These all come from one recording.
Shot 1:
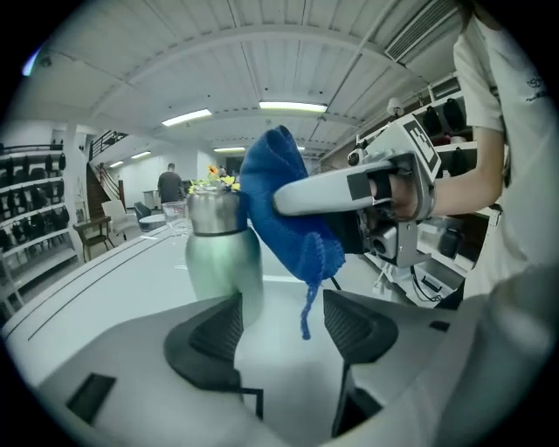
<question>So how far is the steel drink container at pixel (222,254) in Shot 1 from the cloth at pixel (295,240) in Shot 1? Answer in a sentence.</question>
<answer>I'd say 5.8 cm.</answer>
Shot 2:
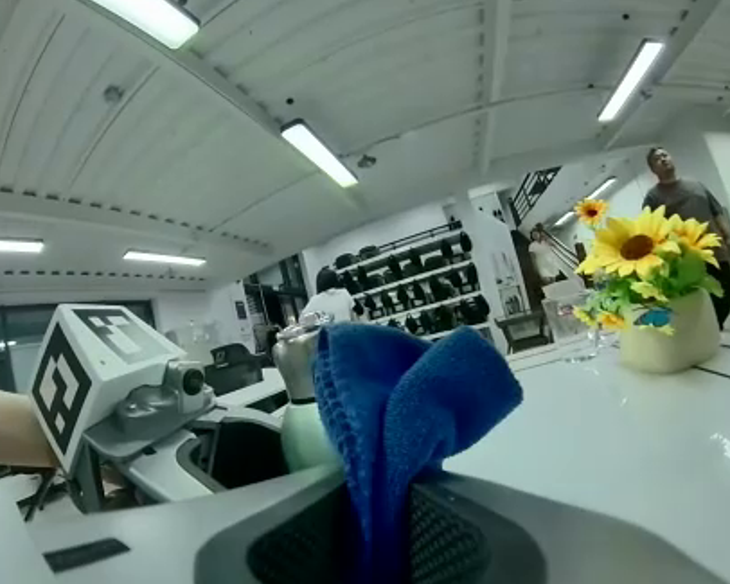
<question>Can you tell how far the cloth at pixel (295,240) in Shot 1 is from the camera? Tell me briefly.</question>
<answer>10.5 cm from the camera.</answer>
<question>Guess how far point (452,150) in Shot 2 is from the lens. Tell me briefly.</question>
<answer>Depth: 321.7 cm.</answer>
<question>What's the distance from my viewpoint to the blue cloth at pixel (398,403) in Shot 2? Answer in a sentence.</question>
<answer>That's 7.2 cm.</answer>
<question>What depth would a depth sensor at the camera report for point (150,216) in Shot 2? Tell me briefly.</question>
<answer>273.7 cm.</answer>
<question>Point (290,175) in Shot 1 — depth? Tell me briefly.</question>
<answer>Depth: 9.9 cm.</answer>
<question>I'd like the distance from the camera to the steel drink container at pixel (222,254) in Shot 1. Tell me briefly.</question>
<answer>Maybe 9.1 cm.</answer>
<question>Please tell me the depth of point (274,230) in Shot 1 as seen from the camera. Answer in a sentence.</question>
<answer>I'd estimate 10.9 cm.</answer>
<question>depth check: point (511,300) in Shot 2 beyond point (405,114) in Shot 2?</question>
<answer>Yes</answer>
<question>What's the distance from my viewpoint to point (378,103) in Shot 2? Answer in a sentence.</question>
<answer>It's about 230.5 cm away.</answer>
